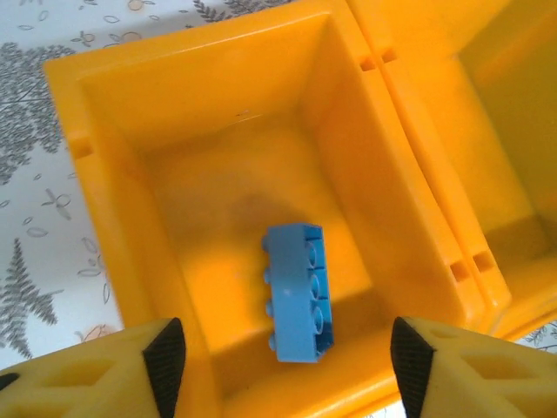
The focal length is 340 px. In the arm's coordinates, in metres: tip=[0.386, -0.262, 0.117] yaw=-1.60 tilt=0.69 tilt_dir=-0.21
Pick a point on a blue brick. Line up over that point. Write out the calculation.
Blue brick: pixel (298, 292)
Going straight down, the gripper lands at: (264, 312)
Offset right in the image ≈ 0.014 m
Offset up in the image ≈ 0.010 m
Image right, in the arm's axes = (cos(yaw), sin(yaw)) = (cos(-1.60), sin(-1.60)) = (-0.029, -1.000)
Image up, in the arm's axes = (-sin(yaw), cos(yaw)) = (1.000, -0.029)
Move = offset right × image right + offset up × image up = 0.014 × (-0.029, -1.000) + 0.010 × (1.000, -0.029) = (0.010, -0.014) m
Target = tip + move = (0.386, -0.262) + (0.010, -0.014) = (0.396, -0.276) m
Distance to move = √(0.010² + (-0.014)²) = 0.017 m
Lined up already (within 0.02 m)? 0.017 < 0.02, so yes
